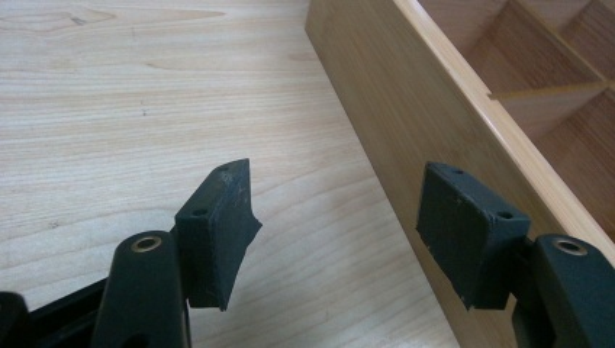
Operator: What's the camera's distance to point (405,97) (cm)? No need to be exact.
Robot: 15
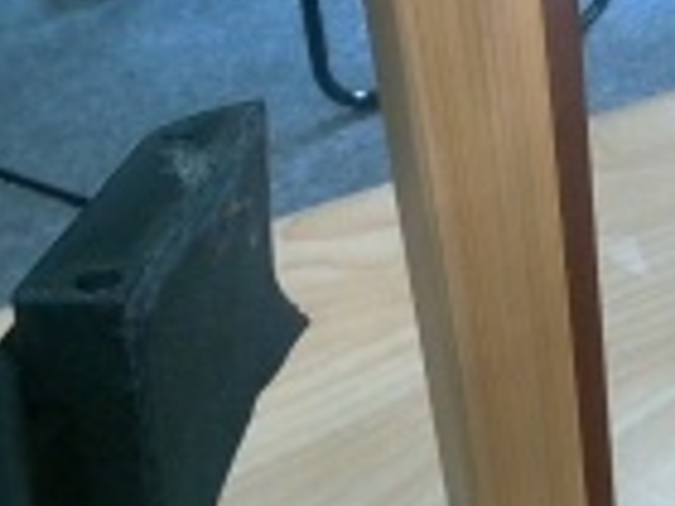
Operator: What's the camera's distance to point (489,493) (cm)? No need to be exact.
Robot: 15
